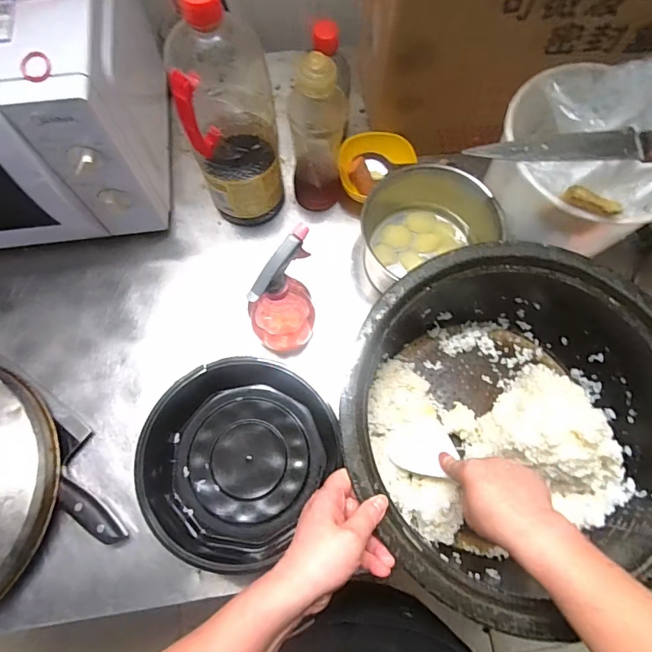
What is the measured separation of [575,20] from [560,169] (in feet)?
0.534

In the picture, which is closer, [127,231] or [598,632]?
[598,632]

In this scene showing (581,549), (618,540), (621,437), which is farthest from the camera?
(621,437)

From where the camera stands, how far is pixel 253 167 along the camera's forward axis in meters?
0.545

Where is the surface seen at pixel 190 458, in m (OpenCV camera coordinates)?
(-0.166, 0.162, 0.554)

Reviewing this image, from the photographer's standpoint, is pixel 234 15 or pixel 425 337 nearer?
pixel 425 337

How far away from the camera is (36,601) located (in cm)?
51.5

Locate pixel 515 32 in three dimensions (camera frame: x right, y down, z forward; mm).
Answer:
(222, -343, 529)

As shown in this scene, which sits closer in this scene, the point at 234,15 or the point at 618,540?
the point at 618,540

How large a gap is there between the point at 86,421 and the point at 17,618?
22.3 cm

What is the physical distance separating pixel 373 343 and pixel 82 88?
36.6 cm

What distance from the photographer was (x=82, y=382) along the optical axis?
0.585 meters

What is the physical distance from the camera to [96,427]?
1.862 ft

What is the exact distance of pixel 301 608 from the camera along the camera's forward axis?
1.122ft

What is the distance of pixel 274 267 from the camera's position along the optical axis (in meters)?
0.447

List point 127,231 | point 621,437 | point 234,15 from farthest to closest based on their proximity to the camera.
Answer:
point 234,15
point 127,231
point 621,437

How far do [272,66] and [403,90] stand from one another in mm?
252

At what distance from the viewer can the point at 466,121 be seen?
65.8cm

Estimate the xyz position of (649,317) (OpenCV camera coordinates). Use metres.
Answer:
(0.330, -0.009, 0.462)

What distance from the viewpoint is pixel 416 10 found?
1.606 ft

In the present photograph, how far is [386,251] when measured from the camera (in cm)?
63.6

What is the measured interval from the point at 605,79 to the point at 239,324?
54.6 centimetres

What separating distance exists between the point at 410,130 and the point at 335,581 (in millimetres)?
572
